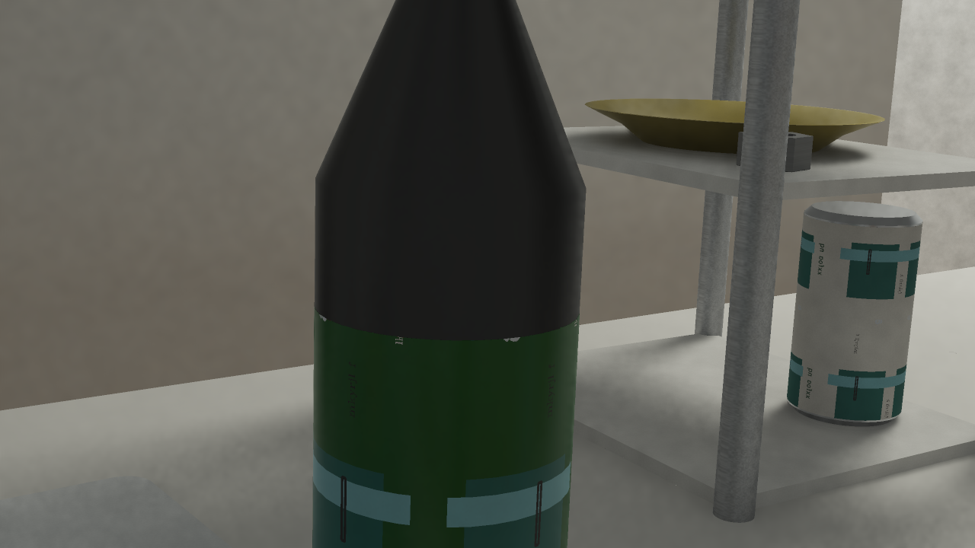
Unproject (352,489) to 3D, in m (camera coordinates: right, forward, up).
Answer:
(-0.037, 0.336, -0.059)

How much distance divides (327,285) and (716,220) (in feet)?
1.929

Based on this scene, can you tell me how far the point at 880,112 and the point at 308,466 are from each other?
1029mm

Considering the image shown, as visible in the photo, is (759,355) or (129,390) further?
(129,390)

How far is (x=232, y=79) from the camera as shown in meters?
0.988

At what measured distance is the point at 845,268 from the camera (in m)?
0.691

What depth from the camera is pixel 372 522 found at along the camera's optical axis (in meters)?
0.334

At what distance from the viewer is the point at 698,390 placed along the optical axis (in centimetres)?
76.7

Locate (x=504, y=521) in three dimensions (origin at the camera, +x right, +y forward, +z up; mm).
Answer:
(5, 335, -67)

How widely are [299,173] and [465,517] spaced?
740 millimetres

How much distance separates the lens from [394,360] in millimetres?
322

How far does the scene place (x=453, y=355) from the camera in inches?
12.60

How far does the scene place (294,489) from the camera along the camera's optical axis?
611mm

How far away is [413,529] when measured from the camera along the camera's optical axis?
33.1 cm

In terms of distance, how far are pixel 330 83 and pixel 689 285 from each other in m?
0.487

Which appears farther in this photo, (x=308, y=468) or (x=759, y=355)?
(x=308, y=468)

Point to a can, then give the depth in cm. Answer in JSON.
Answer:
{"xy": [853, 312], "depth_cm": 69.4}

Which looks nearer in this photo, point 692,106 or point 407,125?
point 407,125
